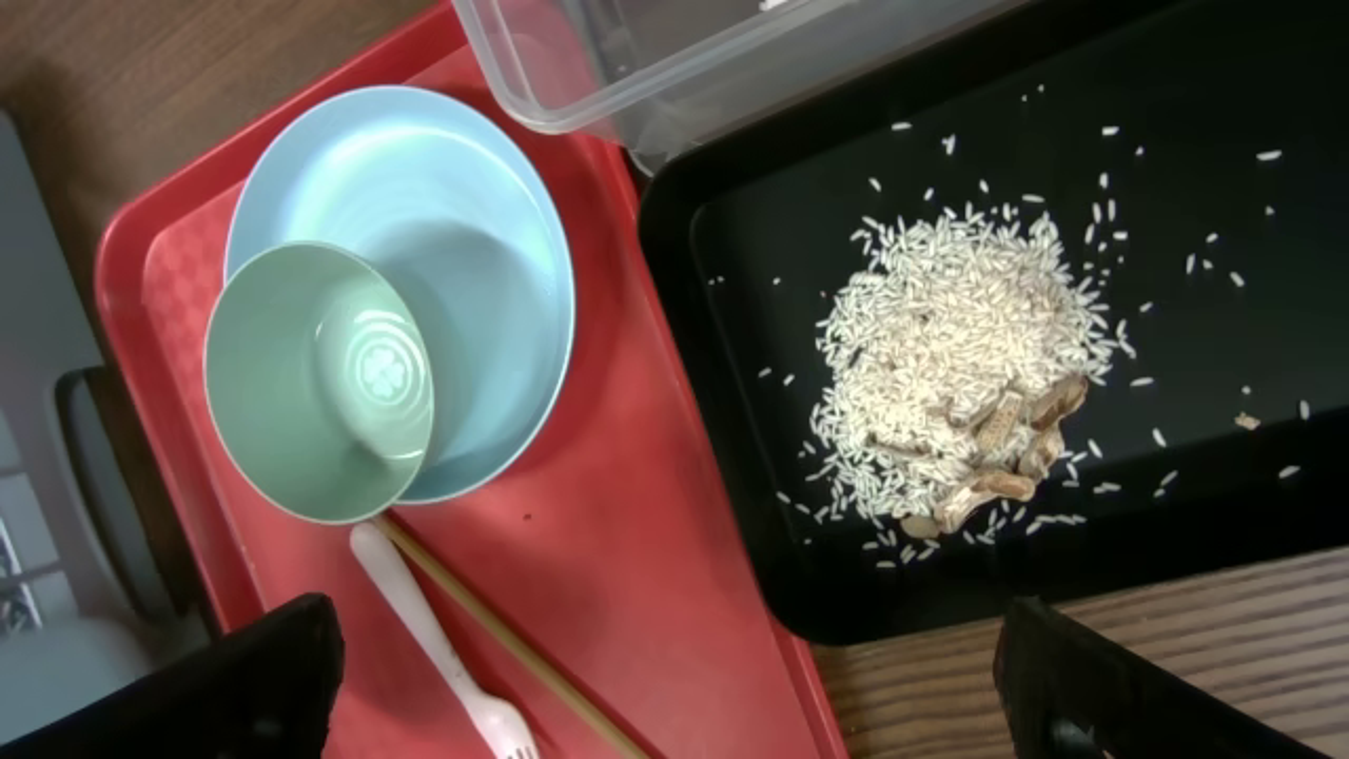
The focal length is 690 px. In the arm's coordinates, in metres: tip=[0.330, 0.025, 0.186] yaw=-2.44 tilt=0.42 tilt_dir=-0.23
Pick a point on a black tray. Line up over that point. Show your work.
Black tray: at (1181, 127)
Spot straight below the gripper: (790, 418)
Gap right in the image: about 0.130 m
Gap up in the image: about 0.107 m
Image right, in the arm's axes = (cos(yaw), sin(yaw)) = (cos(-2.44), sin(-2.44)) = (-0.764, -0.645)
Image up, in the arm's axes = (-sin(yaw), cos(yaw)) = (0.645, -0.764)
Move = gap right * image right + gap up * image up = 0.130 * (-0.764, -0.645) + 0.107 * (0.645, -0.764) = (-0.030, -0.166) m
New position = tip + move = (0.330, 0.025) + (-0.030, -0.166) = (0.300, -0.141) m
Distance to move = sqrt((-0.030)^2 + (-0.166)^2) = 0.169 m
Lined up before moving (within 0.02 m)? 0.169 >= 0.02, so no
